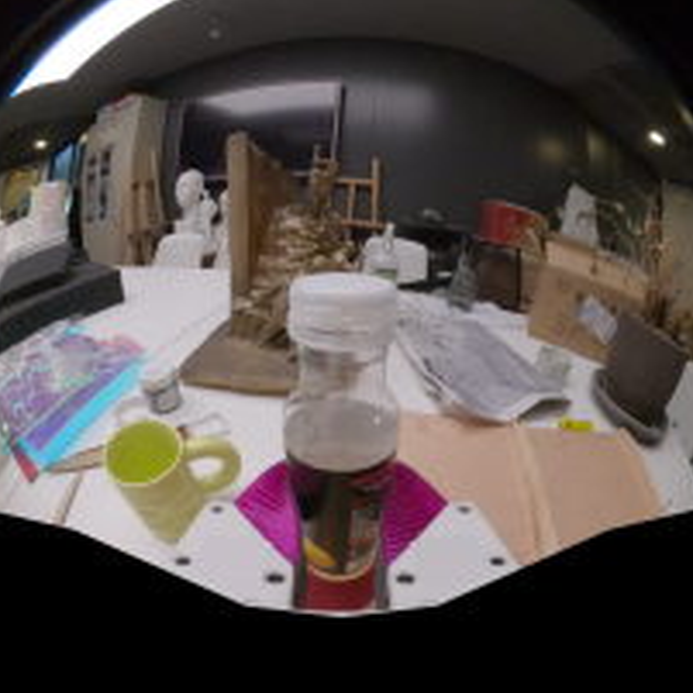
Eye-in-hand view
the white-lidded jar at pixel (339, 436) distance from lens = 9.5 centimeters
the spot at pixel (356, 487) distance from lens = 10.0 centimeters
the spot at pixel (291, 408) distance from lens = 10.4 centimeters
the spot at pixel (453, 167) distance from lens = 191.3 centimeters
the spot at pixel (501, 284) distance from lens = 183.1 centimeters
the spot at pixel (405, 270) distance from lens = 162.3 centimeters
